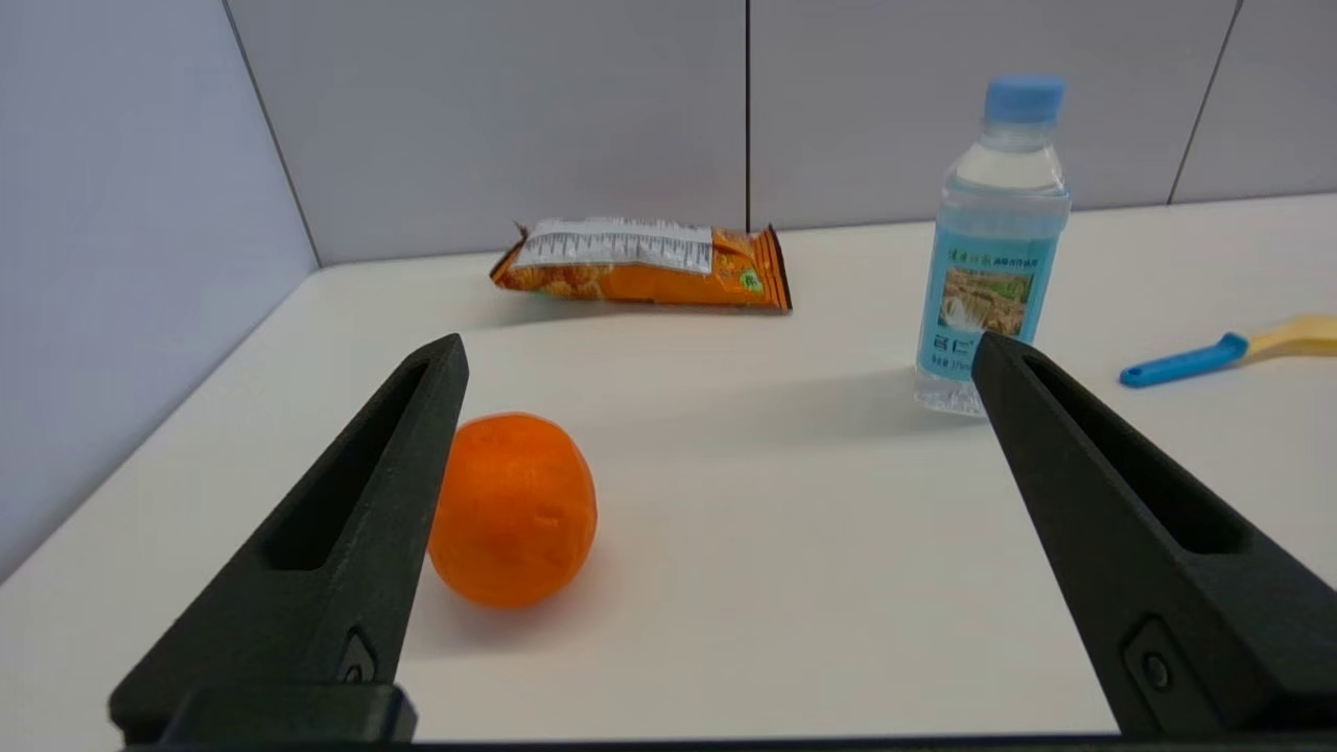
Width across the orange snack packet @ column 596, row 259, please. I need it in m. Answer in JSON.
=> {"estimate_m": 0.062}
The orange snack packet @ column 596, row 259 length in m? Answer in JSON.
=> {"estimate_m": 0.212}
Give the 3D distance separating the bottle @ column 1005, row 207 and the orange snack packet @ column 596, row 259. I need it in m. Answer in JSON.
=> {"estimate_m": 0.274}
